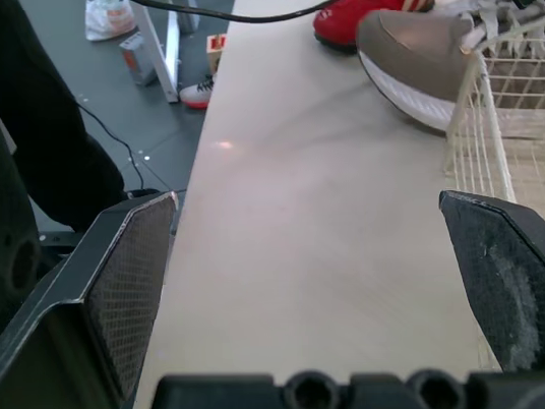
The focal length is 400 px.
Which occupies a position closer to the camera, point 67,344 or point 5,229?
point 67,344

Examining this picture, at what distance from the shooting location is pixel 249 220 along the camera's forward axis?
0.298 m

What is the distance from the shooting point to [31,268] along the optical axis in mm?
245

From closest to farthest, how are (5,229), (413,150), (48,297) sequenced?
(48,297), (5,229), (413,150)

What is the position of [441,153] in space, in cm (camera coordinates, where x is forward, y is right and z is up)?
(31.1, 13.5, 4.1)

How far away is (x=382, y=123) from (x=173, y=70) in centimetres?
113.9

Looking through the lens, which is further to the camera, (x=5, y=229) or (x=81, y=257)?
(x=5, y=229)

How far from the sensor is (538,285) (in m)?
0.064

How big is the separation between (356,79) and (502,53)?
0.153 meters

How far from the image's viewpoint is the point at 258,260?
10.91 inches

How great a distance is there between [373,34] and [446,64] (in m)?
0.063

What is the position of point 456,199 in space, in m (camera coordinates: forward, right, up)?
(0.093, 0.044, 0.001)

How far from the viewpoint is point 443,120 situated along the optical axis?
0.292 m

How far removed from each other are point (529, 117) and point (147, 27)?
115.0 cm

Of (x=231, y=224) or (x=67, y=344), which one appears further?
(x=231, y=224)

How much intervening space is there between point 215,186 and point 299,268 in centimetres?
10.2

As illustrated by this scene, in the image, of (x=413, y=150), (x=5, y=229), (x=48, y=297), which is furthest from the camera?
(x=413, y=150)

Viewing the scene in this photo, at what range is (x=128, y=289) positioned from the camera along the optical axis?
2.91 inches

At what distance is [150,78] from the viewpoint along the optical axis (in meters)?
1.393

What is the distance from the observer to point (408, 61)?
29.5 centimetres

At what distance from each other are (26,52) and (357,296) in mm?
687

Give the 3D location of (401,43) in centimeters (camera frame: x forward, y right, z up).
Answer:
(29.4, 9.8, 12.4)

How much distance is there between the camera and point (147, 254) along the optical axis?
8.4 cm
